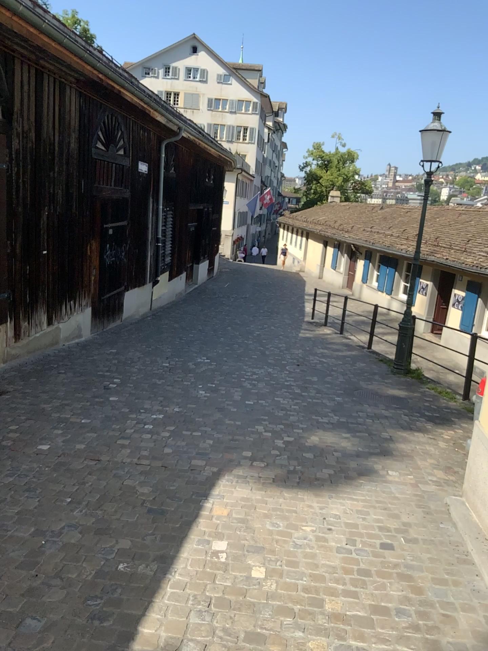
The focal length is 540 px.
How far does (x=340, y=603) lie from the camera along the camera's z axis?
2.55m

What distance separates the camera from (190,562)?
2826mm

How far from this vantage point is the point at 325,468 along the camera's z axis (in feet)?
14.3

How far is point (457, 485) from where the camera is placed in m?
4.25

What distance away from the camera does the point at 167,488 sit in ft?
12.3

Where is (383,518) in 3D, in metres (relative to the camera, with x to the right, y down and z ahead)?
(0.89, 1.25, 3.48)

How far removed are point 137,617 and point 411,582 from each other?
1.37 m

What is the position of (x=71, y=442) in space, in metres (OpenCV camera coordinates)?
(-1.43, 0.98, 4.48)

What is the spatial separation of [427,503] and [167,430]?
232 cm

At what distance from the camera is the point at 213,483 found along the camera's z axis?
388 centimetres

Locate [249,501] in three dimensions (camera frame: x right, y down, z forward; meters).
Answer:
(0.03, 1.18, 3.61)

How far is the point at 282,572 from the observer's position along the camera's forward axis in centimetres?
278

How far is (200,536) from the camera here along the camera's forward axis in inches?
122

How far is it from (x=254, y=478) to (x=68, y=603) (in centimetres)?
181

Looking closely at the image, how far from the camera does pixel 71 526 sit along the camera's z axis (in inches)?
123
